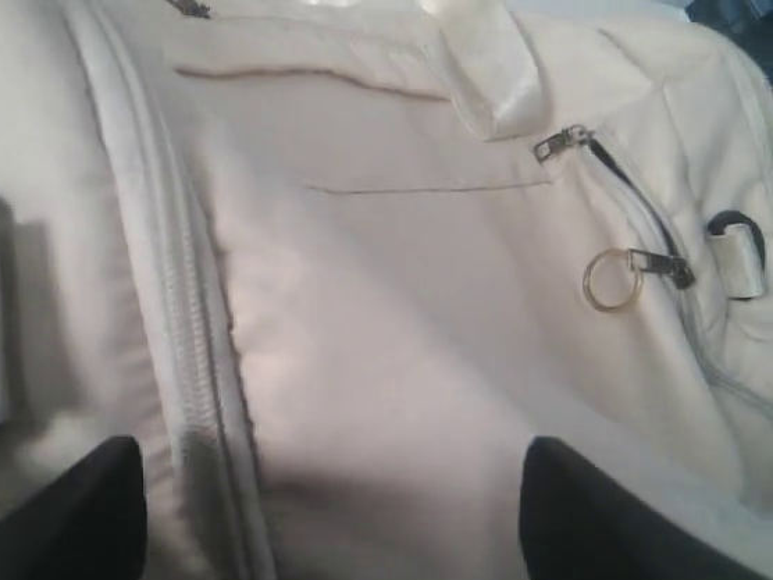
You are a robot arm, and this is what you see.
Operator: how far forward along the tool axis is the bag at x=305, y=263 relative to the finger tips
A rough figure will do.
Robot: About 3 cm
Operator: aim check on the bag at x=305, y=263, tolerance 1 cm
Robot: No
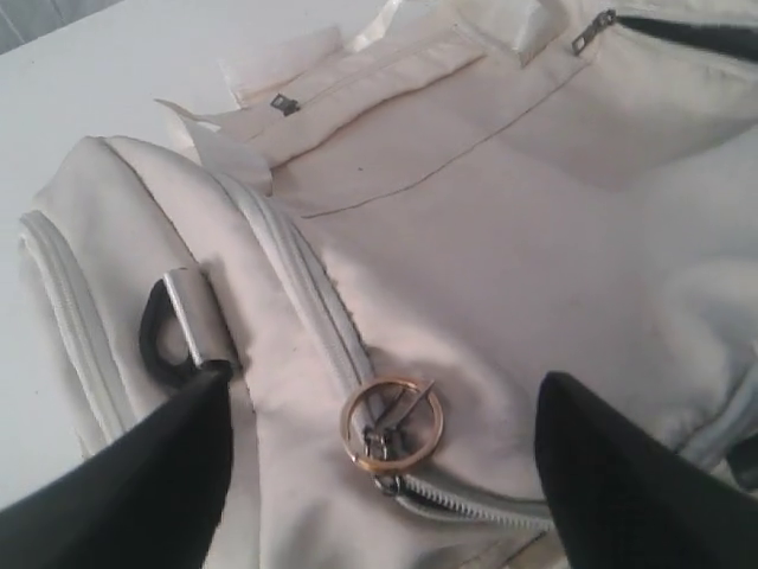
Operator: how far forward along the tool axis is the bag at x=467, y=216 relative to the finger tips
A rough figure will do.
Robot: About 24 cm
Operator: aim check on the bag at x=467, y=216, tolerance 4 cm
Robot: No
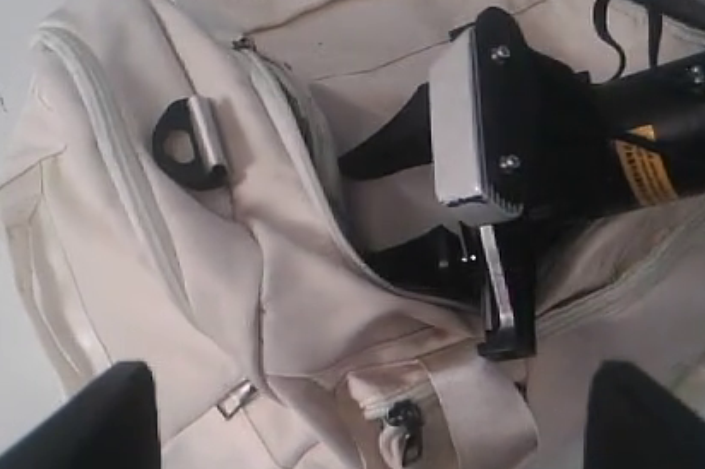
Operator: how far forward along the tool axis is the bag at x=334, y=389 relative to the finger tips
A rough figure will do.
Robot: About 21 cm
